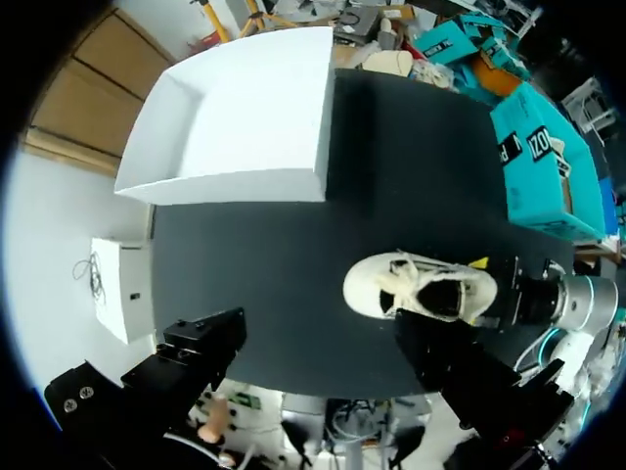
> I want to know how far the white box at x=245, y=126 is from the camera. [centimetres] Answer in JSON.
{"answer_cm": 34.8}
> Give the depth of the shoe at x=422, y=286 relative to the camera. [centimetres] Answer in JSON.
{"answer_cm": 23.5}
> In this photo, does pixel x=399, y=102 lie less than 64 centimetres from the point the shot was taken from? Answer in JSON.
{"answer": true}
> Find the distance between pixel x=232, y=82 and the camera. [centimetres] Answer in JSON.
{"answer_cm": 34.0}
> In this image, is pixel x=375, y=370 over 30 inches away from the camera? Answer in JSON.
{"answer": false}
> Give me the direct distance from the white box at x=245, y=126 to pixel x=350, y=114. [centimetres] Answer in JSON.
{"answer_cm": 20.7}
